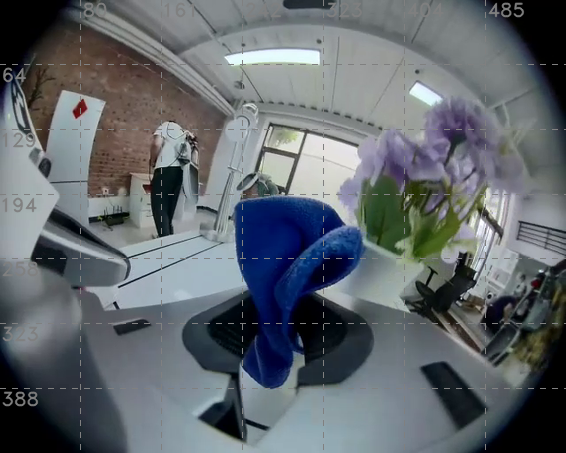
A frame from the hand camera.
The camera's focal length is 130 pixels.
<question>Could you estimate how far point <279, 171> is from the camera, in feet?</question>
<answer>9.9 ft</answer>
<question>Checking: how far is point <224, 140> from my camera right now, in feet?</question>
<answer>9.3 ft</answer>
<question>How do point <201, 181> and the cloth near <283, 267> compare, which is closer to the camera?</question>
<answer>The cloth near <283, 267></answer>
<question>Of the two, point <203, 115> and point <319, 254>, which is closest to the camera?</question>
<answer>Point <319, 254></answer>
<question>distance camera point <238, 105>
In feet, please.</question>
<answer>8.2 ft</answer>
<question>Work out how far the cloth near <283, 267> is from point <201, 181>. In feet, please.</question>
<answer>11.9 ft</answer>
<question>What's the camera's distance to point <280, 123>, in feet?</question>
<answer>9.1 ft</answer>
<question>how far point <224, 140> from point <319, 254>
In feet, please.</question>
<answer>12.3 ft</answer>
